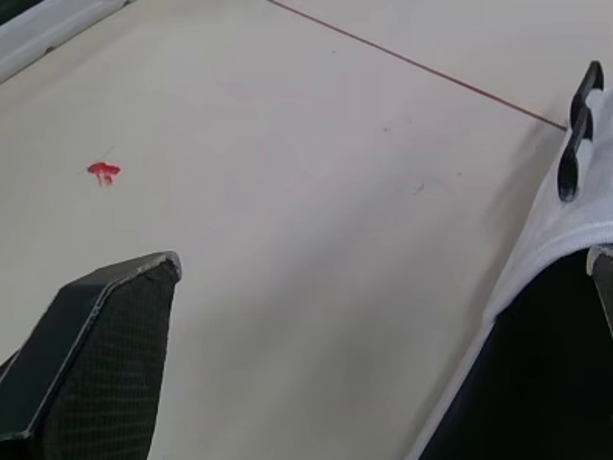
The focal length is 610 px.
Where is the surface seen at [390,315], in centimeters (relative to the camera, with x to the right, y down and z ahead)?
(2.8, 2.9, 20.3)

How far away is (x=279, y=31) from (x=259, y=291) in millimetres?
155

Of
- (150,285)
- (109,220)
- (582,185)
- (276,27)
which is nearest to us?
(150,285)

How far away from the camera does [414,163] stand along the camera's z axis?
9.79 inches

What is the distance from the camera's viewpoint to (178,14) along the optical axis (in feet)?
1.028

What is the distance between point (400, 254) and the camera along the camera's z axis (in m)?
0.219

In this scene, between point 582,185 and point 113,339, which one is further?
point 582,185

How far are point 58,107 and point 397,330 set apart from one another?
178 mm

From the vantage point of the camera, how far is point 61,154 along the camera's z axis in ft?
0.830

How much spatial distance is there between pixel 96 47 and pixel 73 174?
8.2cm

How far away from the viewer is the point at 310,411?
0.181m

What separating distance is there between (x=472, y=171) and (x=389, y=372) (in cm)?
9.9

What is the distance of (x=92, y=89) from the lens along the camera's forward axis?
0.278 meters

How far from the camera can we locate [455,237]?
224 millimetres

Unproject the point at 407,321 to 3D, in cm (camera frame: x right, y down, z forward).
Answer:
(3.4, 3.1, 20.1)

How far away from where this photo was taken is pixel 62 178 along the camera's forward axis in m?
0.244

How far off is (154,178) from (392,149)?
98 mm

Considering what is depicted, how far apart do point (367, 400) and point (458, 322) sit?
42 millimetres

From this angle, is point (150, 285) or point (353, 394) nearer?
point (150, 285)

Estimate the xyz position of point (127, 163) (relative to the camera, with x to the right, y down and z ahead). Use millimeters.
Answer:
(-73, -27, 249)

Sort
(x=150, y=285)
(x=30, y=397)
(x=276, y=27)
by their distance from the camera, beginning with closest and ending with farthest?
(x=30, y=397), (x=150, y=285), (x=276, y=27)

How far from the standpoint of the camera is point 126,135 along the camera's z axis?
0.851ft

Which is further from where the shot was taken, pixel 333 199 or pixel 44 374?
pixel 333 199
